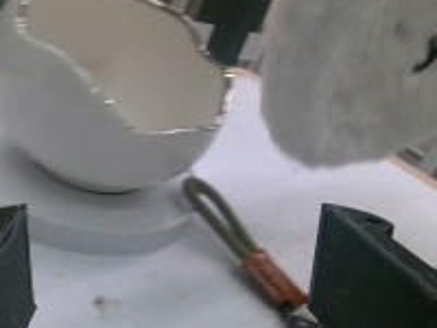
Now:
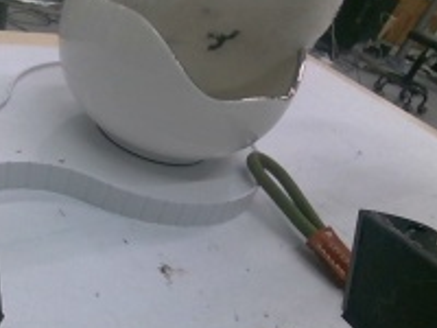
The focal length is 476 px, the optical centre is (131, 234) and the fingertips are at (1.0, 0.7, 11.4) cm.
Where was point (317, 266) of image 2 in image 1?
[251, 288]
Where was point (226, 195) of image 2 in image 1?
[161, 223]
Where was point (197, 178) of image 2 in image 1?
[133, 206]
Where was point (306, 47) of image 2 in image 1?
[233, 73]
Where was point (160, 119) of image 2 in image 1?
[89, 152]
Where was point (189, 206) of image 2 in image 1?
[123, 236]
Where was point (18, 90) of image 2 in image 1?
out of view
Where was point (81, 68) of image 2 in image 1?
[10, 100]
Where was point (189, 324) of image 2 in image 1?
out of view
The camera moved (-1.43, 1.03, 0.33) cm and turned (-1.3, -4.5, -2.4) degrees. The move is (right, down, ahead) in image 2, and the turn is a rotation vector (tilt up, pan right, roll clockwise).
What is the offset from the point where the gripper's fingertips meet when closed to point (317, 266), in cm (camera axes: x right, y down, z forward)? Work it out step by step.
Match in image 1: (251, 288)
Lens distortion: small
Without the rotation = (251, 288) rotated by (1.3, 4.5, 2.4) degrees = (289, 284)
Parallax in x = 289 - 317 = -28 px
Pixels from centre = 289 - 131 = 158 px
Depth = (focal length · move right - pixels from centre · move ahead) / parallax = (476 · (-1.43) - 158 · 0.33) / (-28) = (-680.68 - 52.14) / (-28) = -732.82 / (-28) = 26.2 cm
Right of the camera = (x - centre x) · depth / focal length = (317 - 131) · 26.2 / 476 = 10.2 cm
Down from the camera = (y - centre y) · depth / focal length = (266 - 234) · 26.2 / 476 = 1.8 cm
Offset = (right, down, depth) - fingertips = (10.2, 1.8, 26.2) - (1.0, 0.7, 11.4) = (9.2, 1.1, 14.8) cm
Between the fingers? no
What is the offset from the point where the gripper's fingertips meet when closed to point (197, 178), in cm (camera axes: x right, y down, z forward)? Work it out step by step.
Match in image 1: (133, 206)
Lens distortion: small
Without the rotation = (133, 206) rotated by (1.3, 4.5, 2.4) degrees = (172, 196)
Parallax in x = 172 - 197 = -25 px
Pixels from centre = 172 - 131 = 41 px
Depth = (focal length · move right - pixels from centre · move ahead) / parallax = (476 · (-1.43) - 41 · 0.33) / (-25) = (-680.68 - 13.53) / (-25) = -694.21 / (-25) = 27.8 cm
Right of the camera = (x - centre x) · depth / focal length = (197 - 131) · 27.8 / 476 = 3.9 cm
Down from the camera = (y - centre y) · depth / focal length = (178 - 234) · 27.8 / 476 = -3.3 cm
Offset = (right, down, depth) - fingertips = (3.9, -3.3, 27.8) - (1.0, 0.7, 11.4) = (2.9, -4.0, 16.4) cm
Between the fingers? no
